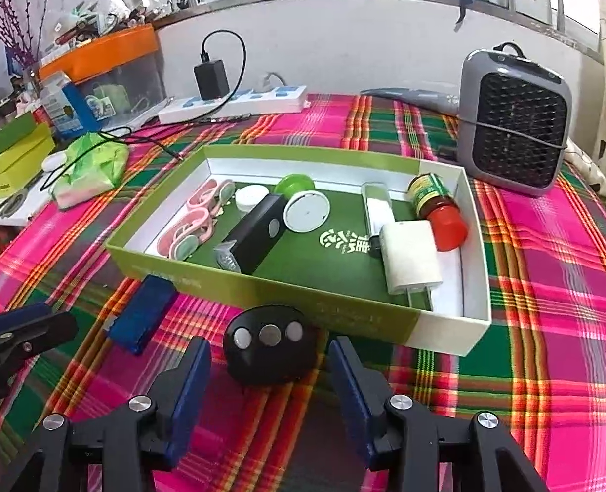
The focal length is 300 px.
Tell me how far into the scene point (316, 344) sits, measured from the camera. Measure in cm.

About 14.9 centimetres

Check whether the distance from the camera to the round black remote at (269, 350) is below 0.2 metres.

Yes

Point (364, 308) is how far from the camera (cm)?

About 13.9 centimetres

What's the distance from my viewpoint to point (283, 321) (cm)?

About 14.4 centimetres

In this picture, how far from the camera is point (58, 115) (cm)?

About 47.7 centimetres

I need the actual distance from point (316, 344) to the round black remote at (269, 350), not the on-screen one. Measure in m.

About 0.026 metres

